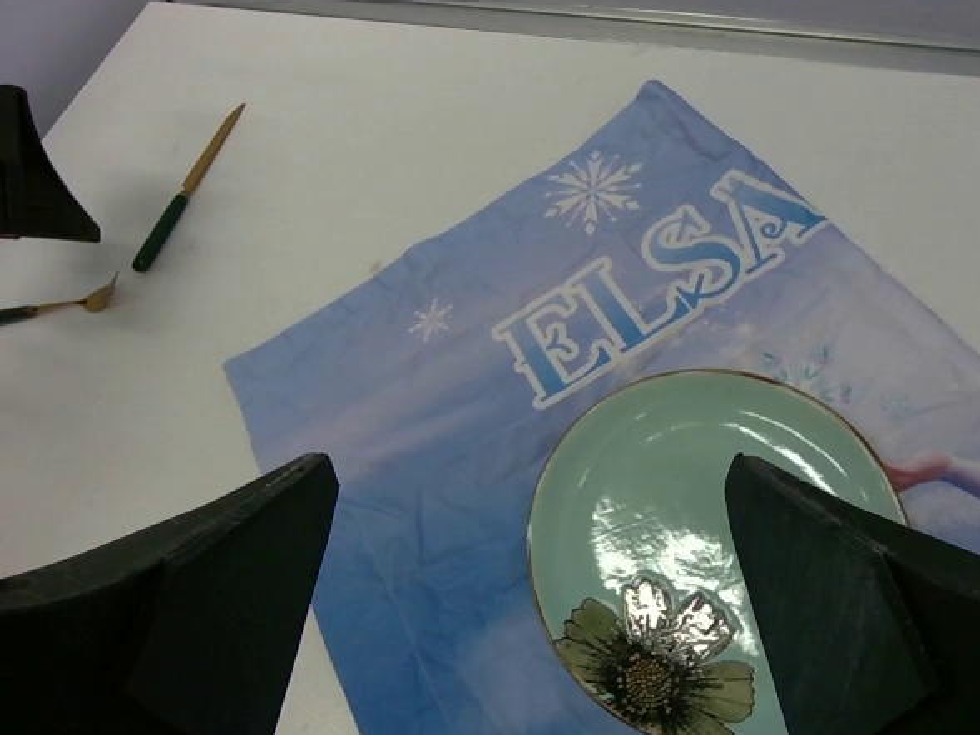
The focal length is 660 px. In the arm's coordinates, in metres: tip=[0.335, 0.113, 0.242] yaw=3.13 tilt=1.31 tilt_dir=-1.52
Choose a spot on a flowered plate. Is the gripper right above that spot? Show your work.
Flowered plate: pixel (716, 527)
Going straight down, the gripper lands at: (632, 597)
Offset right in the image ≈ 0.048 m
Offset up in the image ≈ 0.035 m
Image right, in the arm's axes = (cos(yaw), sin(yaw)) = (cos(3.13), sin(3.13)) = (-1.000, 0.012)
Image up, in the arm's axes = (-sin(yaw), cos(yaw)) = (-0.012, -1.000)
Move = offset right × image right + offset up × image up = 0.048 × (-1.000, 0.012) + 0.035 × (-0.012, -1.000) = (-0.048, -0.034) m
New position = tip + move = (0.335, 0.113) + (-0.048, -0.034) = (0.287, 0.079) m
Distance to move = √((-0.048)² + (-0.034)²) = 0.059 m
Lined up (within 0.02 m)? 0.059 ≥ 0.02, so no
